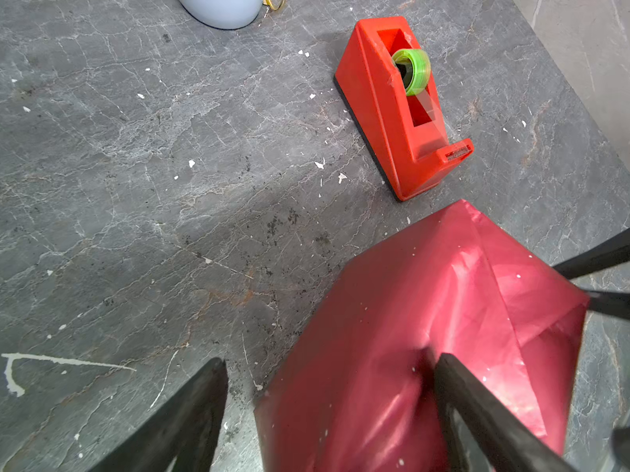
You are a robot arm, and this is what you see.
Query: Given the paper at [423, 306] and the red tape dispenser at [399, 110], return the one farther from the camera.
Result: red tape dispenser
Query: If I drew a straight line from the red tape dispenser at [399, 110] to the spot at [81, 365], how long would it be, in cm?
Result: 28.6
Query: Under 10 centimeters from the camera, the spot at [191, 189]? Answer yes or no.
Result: No.
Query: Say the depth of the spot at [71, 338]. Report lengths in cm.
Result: 17.8
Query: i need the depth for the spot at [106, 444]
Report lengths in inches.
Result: 6.7
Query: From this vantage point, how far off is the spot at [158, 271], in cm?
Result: 19.9
